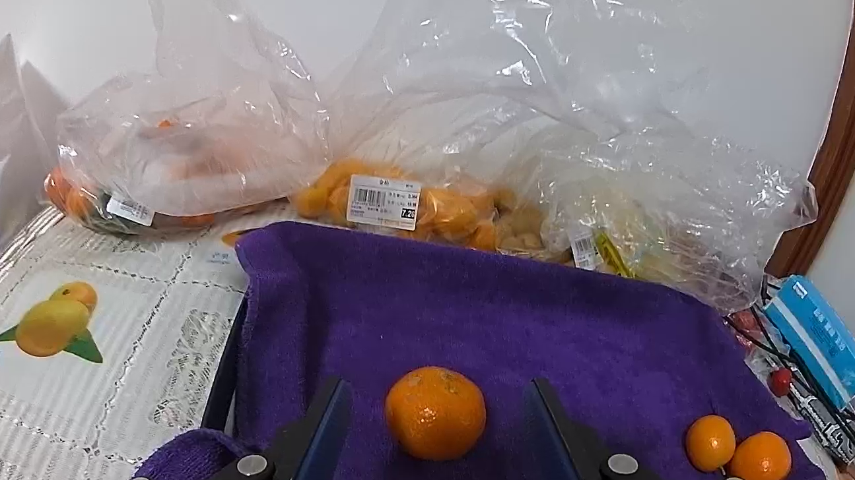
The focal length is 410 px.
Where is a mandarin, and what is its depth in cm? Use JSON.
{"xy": [436, 413], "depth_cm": 15.4}
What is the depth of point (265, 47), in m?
0.168
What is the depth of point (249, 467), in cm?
7.2
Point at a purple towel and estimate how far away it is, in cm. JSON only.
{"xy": [510, 327], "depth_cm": 25.8}
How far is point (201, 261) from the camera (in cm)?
23.2
